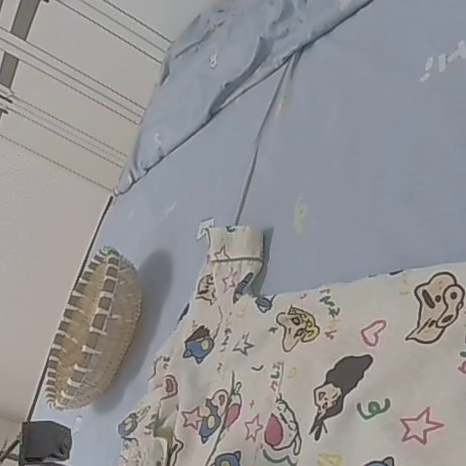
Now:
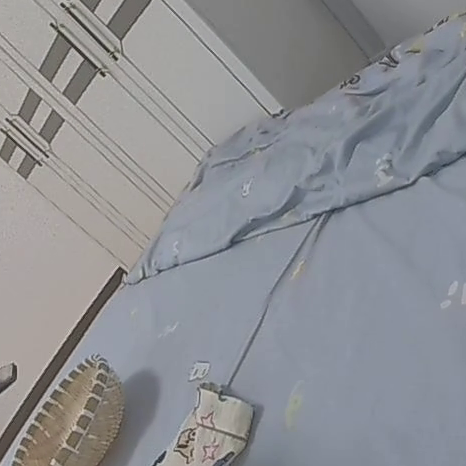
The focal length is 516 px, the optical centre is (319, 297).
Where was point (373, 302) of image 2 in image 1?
[356, 103]
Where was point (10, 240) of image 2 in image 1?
out of view
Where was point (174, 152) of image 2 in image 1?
[135, 61]
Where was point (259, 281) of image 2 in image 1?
[245, 133]
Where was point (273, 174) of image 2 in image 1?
[237, 37]
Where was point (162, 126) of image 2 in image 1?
[117, 37]
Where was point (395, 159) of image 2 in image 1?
out of view
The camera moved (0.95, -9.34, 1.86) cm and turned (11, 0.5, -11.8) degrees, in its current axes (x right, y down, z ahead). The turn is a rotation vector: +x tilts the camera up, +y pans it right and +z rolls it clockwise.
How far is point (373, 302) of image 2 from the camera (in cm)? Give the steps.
In image 1: (356, 103)
Lens distortion: too large to triangulate
Depth by eye: about 52.6 cm
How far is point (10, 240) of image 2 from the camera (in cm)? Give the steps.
In image 1: out of view, so can't triangulate
Depth by eye: about 242.2 cm
